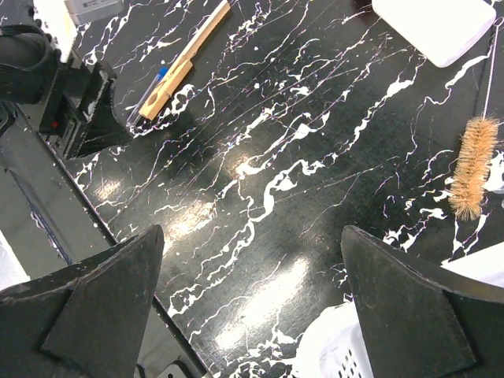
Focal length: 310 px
forward distance from fingertips along the tool axis to the wooden stick at [161, 94] (centimetres) = 25.7
the brush at [482, 130] side-to-side offset from the fingertips (centimetres; positive means right) = 21.3
TCP to the brush at [482, 130] along tool axis (centimetres) = 14.5
lateral correction for the wooden stick at [161, 94] = left
